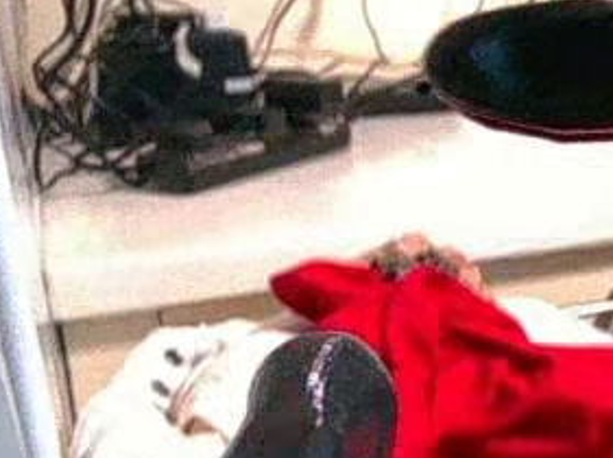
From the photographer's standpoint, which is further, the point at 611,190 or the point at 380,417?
the point at 611,190

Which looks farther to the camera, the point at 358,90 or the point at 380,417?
the point at 358,90

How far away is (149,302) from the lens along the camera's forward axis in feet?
1.897

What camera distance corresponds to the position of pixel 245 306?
0.601 m

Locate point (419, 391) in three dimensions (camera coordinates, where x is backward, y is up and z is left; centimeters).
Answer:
(-39.2, -7.5, -5.1)

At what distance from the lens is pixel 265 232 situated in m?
0.634

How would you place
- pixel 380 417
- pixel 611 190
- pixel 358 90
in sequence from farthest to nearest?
1. pixel 358 90
2. pixel 611 190
3. pixel 380 417

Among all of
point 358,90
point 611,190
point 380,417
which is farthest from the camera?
point 358,90

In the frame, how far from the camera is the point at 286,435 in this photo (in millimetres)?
77

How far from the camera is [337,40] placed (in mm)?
1096

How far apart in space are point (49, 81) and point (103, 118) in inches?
8.24

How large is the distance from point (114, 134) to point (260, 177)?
176 millimetres

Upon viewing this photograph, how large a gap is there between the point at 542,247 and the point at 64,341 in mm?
357

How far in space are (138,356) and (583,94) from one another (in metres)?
0.301

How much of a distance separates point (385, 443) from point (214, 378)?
0.304 meters

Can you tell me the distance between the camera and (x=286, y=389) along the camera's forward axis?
87mm

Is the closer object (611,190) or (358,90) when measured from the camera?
(611,190)

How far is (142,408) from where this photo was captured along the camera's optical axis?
373mm

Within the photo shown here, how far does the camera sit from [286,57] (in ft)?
3.549

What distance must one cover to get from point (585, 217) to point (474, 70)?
1.732 ft

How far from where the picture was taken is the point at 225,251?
59.9 centimetres

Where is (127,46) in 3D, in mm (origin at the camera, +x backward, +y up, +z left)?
(-895, 170, 166)

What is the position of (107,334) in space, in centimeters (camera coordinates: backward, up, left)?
(-58.0, -6.9, 12.4)
